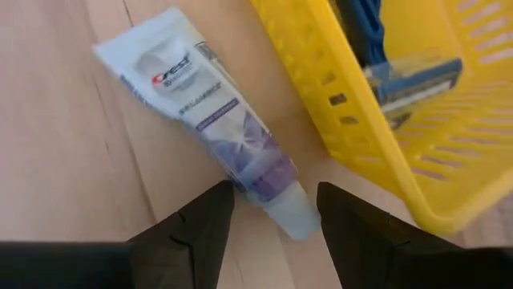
<question>From the wrist camera's view, if the gripper slides right, is it moving toward or away from the white travel toothpaste tube?</question>
<answer>away from</answer>
<question>Turn this photo upside down. Is the gripper then to the left or right of the white travel toothpaste tube?</question>
<answer>left</answer>
